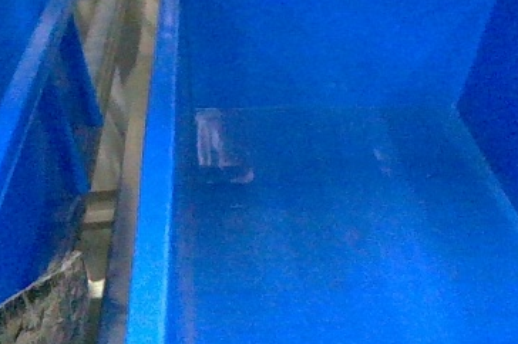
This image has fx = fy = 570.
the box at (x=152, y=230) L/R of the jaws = left
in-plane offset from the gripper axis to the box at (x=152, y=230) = left by 6.6 cm, then down by 10.8 cm
